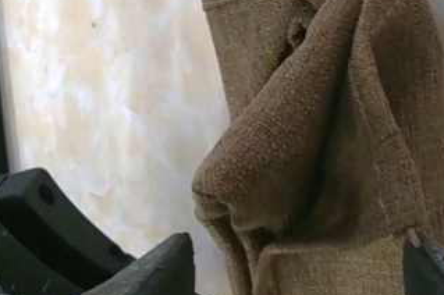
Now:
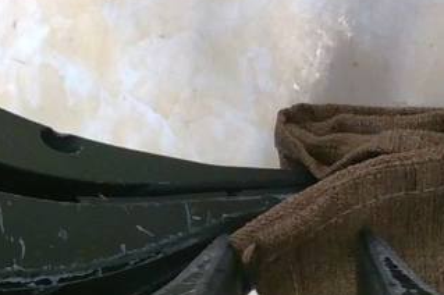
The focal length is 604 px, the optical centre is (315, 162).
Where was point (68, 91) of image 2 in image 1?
[81, 110]
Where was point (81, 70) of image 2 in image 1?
[86, 91]
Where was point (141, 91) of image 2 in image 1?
[120, 96]
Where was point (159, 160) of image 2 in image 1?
moved
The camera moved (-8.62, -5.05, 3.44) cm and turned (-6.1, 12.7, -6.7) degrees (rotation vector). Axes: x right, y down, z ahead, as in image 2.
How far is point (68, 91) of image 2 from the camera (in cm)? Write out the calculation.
Same point in image 1: (81, 110)
Lens distortion: small
With the camera's turn undone = (81, 110) rotated by (6.1, -12.7, 6.7) degrees = (-83, -6)
Parallax in x = -83 - 68 = -151 px
Pixels from centre = -83 - 315 = -398 px
Depth = (focal length * move right - pixels from centre * move ahead) / parallax = (604 * (-8.62) - (-398) * 3.44) / (-151) = (-5206.48 - (-1369.12)) / (-151) = -3837.36 / (-151) = 25.4 cm
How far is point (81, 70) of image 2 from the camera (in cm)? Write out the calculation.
Same point in image 1: (86, 91)
Lens distortion: small
With the camera's turn undone = (86, 91) rotated by (6.1, -12.7, 6.7) degrees = (-76, -27)
Parallax in x = -76 - 81 = -157 px
Pixels from centre = -76 - 315 = -391 px
Depth = (focal length * move right - pixels from centre * move ahead) / parallax = (604 * (-8.62) - (-391) * 3.44) / (-157) = (-5206.48 - (-1345.04)) / (-157) = -3861.44 / (-157) = 24.6 cm
